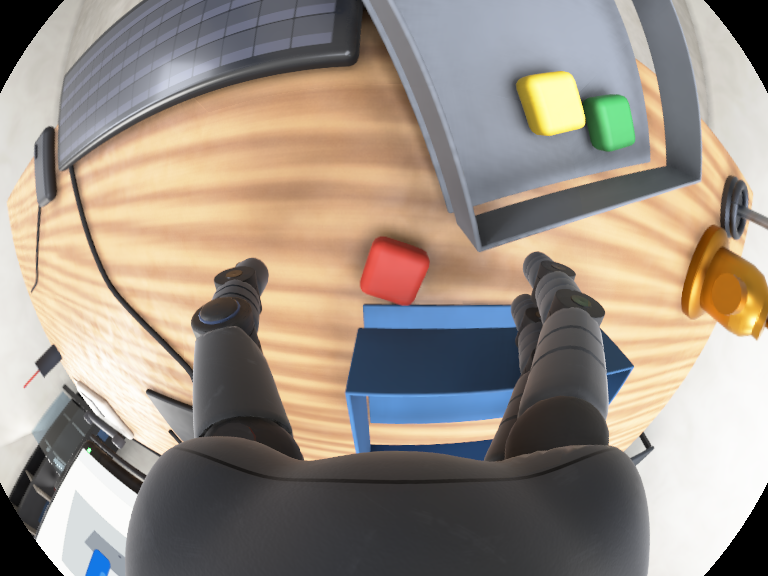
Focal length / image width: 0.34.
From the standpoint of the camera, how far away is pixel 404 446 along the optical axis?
0.270 m

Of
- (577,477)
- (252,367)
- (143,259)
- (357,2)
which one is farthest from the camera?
(143,259)

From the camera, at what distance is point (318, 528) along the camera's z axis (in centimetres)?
1.9

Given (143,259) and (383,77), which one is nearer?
(383,77)

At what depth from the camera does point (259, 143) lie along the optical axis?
0.166 metres

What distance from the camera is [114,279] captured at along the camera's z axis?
0.753 feet

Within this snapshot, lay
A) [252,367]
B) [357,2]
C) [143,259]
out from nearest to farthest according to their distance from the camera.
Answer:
[252,367] → [357,2] → [143,259]

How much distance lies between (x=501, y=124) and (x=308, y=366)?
0.287 m

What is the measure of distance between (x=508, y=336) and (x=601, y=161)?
0.582ft

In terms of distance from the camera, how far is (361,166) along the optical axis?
0.576 feet

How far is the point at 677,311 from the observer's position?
219 mm

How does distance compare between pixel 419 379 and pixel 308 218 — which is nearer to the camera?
pixel 419 379

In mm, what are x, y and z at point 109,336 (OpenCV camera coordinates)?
(-523, 92, 288)

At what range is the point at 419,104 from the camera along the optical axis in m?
0.119

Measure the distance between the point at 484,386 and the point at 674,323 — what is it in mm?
431

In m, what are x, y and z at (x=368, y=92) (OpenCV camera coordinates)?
(-0.011, -0.140, 0.149)

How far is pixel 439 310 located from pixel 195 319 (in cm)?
18.7

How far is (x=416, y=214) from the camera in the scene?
0.191 metres

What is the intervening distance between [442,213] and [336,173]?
8.6 cm

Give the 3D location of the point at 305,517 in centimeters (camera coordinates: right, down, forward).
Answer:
(-0.9, 2.6, 2.1)

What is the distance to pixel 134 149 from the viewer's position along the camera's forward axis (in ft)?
0.511

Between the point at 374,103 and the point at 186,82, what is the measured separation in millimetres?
161

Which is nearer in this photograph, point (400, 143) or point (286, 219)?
point (400, 143)
